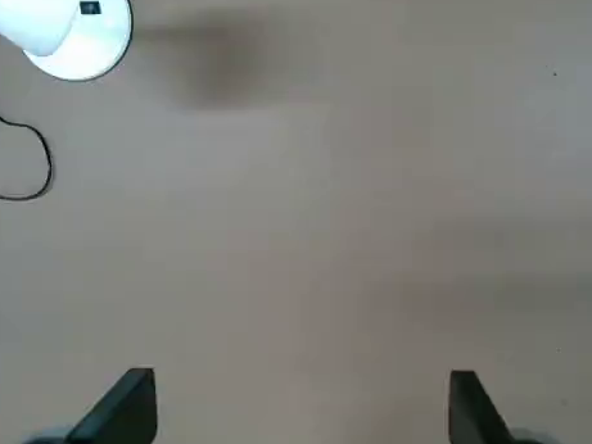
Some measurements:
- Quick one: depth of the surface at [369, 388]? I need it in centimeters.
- 63.0 centimetres
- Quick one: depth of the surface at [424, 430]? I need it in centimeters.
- 62.9 centimetres
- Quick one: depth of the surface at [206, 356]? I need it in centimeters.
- 64.7 centimetres
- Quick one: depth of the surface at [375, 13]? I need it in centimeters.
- 58.0 centimetres
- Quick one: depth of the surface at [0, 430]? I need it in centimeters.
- 68.7 centimetres
